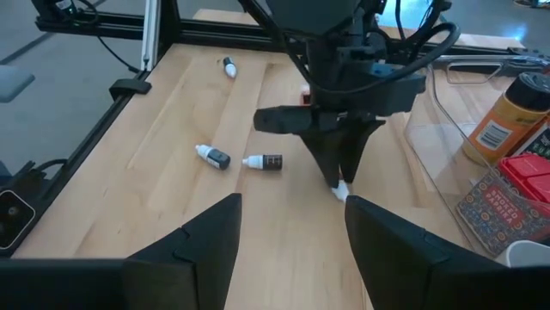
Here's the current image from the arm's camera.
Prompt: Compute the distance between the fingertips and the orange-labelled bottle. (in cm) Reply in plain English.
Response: The distance from the fingertips to the orange-labelled bottle is 33.9 cm.

